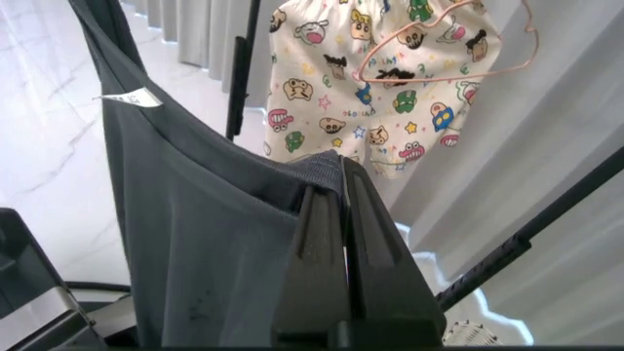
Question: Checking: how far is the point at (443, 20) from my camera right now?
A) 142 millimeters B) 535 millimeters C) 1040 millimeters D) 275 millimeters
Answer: B

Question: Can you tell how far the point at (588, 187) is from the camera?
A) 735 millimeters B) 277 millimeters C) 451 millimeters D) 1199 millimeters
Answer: C

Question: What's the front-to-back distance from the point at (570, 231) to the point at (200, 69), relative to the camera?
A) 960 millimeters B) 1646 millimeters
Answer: A

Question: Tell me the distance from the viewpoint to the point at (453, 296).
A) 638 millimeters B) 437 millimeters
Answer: A

